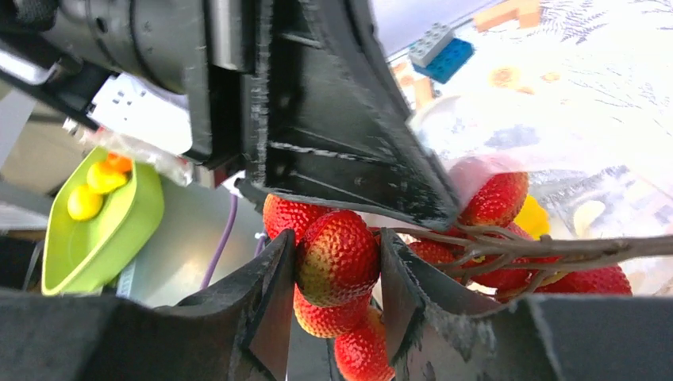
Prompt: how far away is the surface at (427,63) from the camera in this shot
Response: 0.496 m

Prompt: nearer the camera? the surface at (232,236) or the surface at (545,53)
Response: The surface at (545,53)

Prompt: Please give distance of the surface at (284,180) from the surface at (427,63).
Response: 0.423 m

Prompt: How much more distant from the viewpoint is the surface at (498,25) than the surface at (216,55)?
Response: 0.381 m

